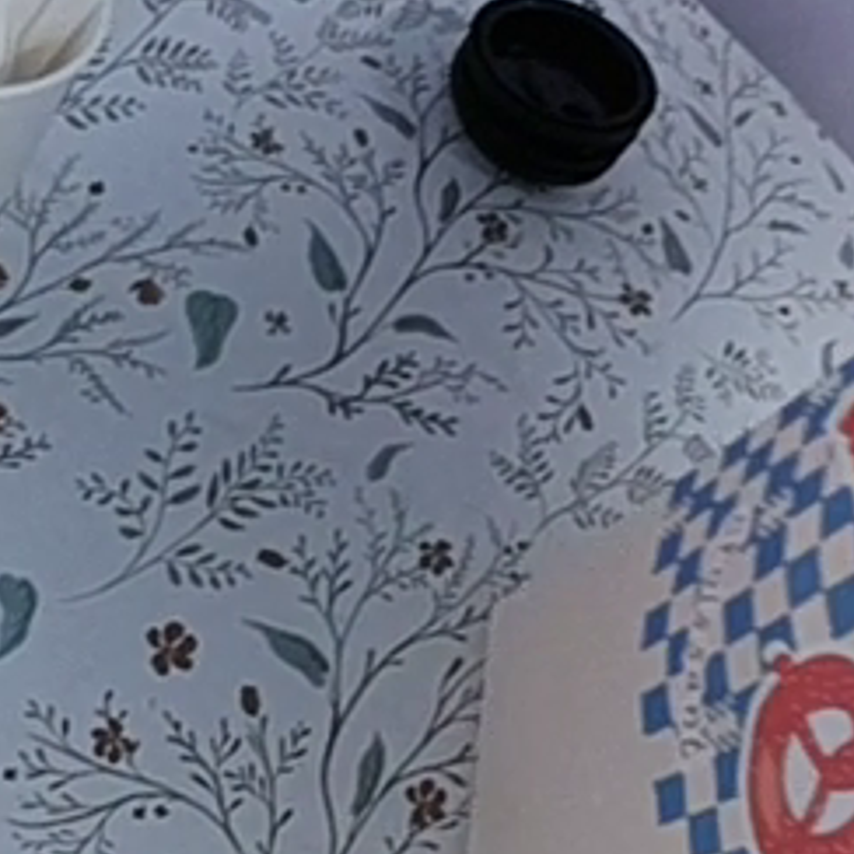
<question>Teleop here, how wide is the black lid so I can set the jaws? Use centimeters.</question>
<answer>8.2 cm.</answer>
<question>distance from camera to the black lid? Use centimeters.</question>
<answer>52.4 cm.</answer>
